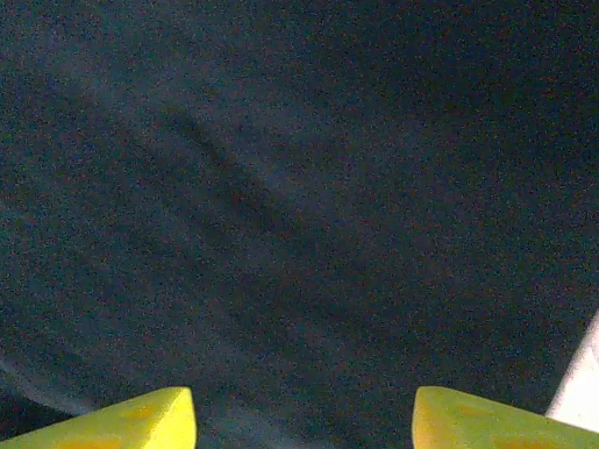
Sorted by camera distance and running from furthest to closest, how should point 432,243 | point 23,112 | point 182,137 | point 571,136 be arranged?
point 23,112
point 182,137
point 432,243
point 571,136

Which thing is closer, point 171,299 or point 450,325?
point 450,325

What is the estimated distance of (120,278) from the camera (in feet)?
0.702

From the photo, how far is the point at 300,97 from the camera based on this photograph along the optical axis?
0.168m

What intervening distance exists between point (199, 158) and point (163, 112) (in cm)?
2.4

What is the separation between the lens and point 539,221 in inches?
5.93

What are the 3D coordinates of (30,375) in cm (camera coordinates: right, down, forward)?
(-15.1, 8.5, 25.0)

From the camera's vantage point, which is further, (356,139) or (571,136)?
(356,139)

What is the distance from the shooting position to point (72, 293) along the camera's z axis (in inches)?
8.91

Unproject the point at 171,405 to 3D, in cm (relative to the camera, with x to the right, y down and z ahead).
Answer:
(-2.3, 3.2, 7.9)

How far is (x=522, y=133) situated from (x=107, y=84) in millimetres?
163

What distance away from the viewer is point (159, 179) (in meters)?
0.196

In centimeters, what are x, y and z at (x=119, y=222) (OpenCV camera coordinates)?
(-8.3, -0.1, 20.8)

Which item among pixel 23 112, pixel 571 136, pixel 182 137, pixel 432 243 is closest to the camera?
pixel 571 136

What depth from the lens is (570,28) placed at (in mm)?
137

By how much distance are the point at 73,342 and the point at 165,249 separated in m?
0.083

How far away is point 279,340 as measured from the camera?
19.0 centimetres

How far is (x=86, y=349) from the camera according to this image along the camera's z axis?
23.1 cm

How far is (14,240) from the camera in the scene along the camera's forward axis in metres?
0.232

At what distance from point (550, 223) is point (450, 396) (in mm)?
92

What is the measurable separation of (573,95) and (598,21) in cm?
2.1

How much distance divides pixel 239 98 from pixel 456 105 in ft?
0.260

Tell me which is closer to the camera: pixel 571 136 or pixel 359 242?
pixel 571 136
